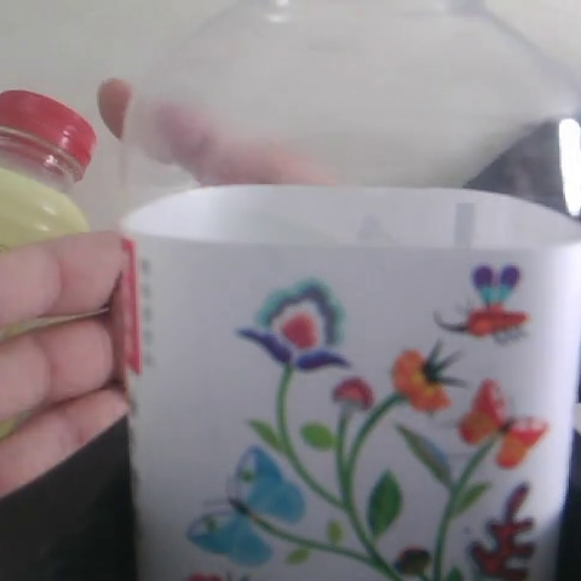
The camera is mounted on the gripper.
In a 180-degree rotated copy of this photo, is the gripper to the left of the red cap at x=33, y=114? Yes.
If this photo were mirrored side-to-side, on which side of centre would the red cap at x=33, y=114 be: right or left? Right.
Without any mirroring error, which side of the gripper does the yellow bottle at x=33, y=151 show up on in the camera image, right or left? Left.
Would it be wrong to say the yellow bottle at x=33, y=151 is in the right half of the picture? Yes.
